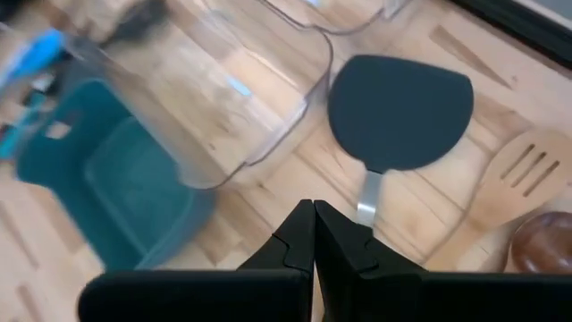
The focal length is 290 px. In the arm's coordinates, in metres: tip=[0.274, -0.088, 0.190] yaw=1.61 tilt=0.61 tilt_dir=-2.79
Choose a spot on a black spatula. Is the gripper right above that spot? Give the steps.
Black spatula: at (399, 110)
Spot straight below the gripper: (336, 221)
Error right in the picture ≈ 0.071 m
Error up in the picture ≈ 0.115 m
Picture right, in the arm's axes = (cos(yaw), sin(yaw)) = (cos(1.61), sin(1.61)) = (-0.039, 0.999)
Picture up, in the arm's axes = (-sin(yaw), cos(yaw)) = (-0.999, -0.039)
Move = error right × picture right + error up × picture up = 0.071 × (-0.039, 0.999) + 0.115 × (-0.999, -0.039) = (-0.118, 0.066) m
New position = tip + move = (0.274, -0.088) + (-0.118, 0.066) = (0.156, -0.022) m
Length of the move = √((-0.118)² + 0.066²) = 0.135 m
Lined up (within 0.02 m)? 0.135 ≥ 0.02, so no
